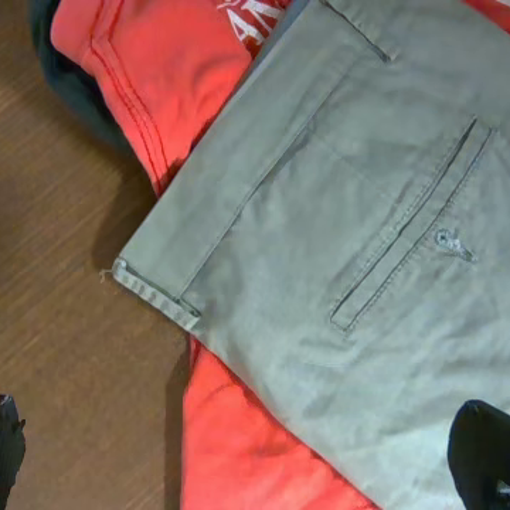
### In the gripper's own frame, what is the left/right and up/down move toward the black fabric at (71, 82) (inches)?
The gripper should go 3.1in left and 2.2in up.

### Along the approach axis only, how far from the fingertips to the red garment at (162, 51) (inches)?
I'd say 6.3in.

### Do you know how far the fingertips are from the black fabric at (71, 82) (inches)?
7.2in from the fingertips.

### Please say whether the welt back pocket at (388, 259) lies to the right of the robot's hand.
Yes.

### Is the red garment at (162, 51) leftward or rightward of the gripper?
Should be left.

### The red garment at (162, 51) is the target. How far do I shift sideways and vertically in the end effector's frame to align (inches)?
The gripper should go 1.4in left and 2.7in up.

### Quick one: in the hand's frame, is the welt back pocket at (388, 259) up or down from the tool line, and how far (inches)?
You'd move 1.2in down.

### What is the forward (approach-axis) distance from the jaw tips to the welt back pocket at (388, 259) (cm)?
Approximately 14.3cm.

